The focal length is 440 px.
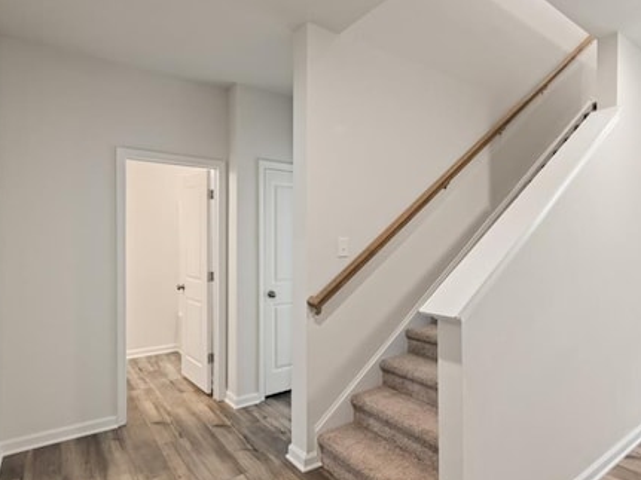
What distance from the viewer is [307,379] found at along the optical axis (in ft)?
8.27

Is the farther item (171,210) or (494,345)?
(171,210)

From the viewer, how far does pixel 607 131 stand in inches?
95.5

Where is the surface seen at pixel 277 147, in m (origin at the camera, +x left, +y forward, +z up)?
(0.35, 3.77, 0.77)

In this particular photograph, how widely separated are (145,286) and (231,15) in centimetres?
359

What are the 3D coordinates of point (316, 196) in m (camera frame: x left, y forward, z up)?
(0.02, 2.60, 0.25)

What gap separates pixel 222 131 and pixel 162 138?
484 millimetres

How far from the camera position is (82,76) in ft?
10.2

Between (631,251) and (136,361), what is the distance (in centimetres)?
475

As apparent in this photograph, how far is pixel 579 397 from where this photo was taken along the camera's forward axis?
2154mm

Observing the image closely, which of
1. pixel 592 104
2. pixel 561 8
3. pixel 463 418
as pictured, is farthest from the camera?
pixel 592 104

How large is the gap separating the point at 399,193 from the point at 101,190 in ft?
6.75

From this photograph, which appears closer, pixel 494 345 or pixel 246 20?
pixel 494 345

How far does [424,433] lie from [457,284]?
2.97ft

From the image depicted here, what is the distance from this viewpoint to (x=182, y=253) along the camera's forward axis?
4.47 metres

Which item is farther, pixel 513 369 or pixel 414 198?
pixel 414 198

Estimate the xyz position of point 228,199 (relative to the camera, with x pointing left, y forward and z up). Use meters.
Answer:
(0.75, 3.68, 0.32)

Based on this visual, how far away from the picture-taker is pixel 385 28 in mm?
2807

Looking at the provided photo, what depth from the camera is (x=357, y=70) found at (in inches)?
112

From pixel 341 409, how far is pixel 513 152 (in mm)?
2663

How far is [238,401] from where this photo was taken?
3452mm

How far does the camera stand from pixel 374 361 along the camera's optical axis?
279 centimetres

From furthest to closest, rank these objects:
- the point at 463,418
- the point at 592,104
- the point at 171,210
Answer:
the point at 171,210 → the point at 592,104 → the point at 463,418
